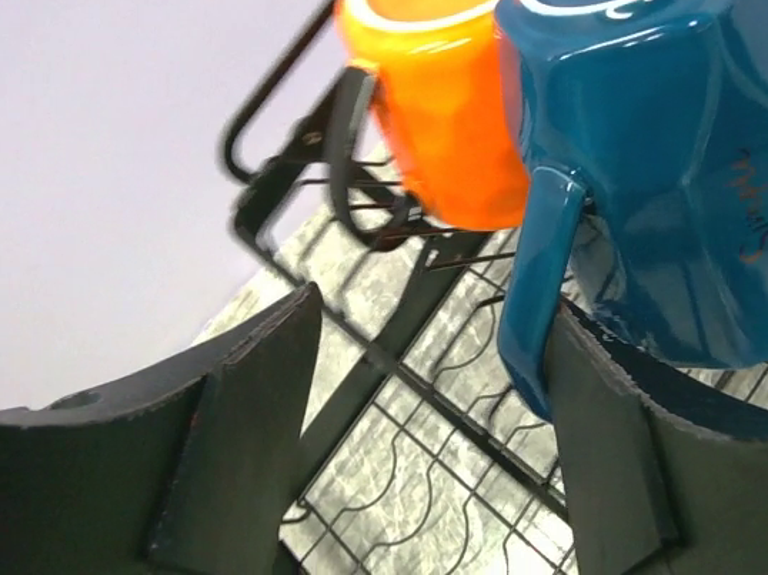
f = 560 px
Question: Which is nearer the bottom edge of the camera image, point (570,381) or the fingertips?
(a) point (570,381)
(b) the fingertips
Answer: a

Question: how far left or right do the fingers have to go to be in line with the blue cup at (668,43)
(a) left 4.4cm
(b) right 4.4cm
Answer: b

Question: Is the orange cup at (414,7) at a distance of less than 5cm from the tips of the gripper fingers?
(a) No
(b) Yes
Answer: a

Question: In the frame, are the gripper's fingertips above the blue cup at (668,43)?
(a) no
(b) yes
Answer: a

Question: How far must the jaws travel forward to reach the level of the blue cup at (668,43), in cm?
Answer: 0.7cm

